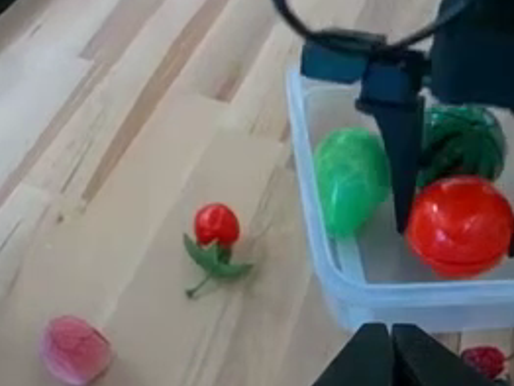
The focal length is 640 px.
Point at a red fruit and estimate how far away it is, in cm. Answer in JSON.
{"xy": [462, 220], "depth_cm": 33.2}
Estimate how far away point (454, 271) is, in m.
0.35
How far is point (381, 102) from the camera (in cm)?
31.7
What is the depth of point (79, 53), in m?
0.44
